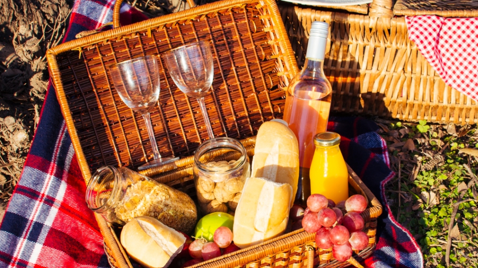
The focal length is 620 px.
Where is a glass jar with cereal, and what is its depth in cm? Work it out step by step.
Position in the image: (139, 199)
Edges: (88, 186), (196, 215)
Size in pixels = sqrt((196 - 88)^2 + (215 - 186)^2) = 112 px
Actual size ≈ 15.8 cm
Depth = focal length * actual size / size in pixels = 620 * 15.8 / 112 = 87.5 cm
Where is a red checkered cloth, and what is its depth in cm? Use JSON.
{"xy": [467, 48], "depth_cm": 109.9}
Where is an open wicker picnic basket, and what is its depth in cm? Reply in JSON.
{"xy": [180, 133], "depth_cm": 101.8}
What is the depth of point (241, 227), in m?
0.846
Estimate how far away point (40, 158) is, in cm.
103.7
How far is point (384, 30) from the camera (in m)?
1.109
